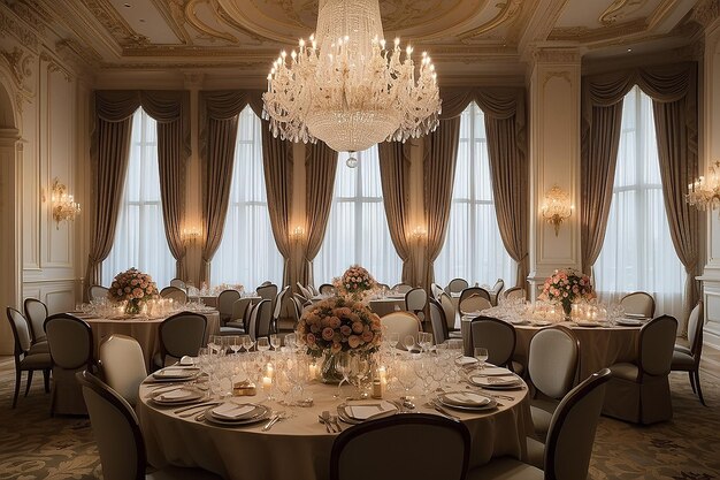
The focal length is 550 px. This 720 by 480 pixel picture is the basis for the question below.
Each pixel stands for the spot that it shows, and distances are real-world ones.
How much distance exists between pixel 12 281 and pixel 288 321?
15.6 feet

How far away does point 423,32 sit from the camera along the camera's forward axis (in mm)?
9094

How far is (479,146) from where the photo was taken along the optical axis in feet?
36.0

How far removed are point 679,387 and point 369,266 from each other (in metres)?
6.14

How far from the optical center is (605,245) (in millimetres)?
10109

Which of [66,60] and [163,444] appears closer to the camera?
[163,444]

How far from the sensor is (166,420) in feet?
8.44

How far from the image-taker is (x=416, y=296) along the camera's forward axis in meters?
9.08

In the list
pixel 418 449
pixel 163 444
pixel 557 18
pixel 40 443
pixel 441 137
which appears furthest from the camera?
pixel 441 137

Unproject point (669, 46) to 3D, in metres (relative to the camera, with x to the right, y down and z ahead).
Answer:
(5.31, -3.31, 9.36)

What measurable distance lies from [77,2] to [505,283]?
8.74 metres

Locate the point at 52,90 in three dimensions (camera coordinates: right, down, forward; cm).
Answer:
(-522, -254, 926)

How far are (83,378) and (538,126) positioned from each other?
859 cm

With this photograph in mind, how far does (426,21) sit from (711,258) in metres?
5.61

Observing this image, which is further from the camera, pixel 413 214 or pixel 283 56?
pixel 413 214

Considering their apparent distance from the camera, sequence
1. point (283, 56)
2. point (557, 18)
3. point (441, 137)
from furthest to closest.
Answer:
point (441, 137), point (557, 18), point (283, 56)

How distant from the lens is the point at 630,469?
391 cm

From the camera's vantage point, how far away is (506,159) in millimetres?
10656

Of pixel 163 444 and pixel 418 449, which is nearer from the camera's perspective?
pixel 418 449

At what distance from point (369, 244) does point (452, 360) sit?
8.01 metres

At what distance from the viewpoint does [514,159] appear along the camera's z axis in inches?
417

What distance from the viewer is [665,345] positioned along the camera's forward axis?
4836mm

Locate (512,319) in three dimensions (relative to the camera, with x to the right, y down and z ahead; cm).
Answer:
(155, 80, 554)
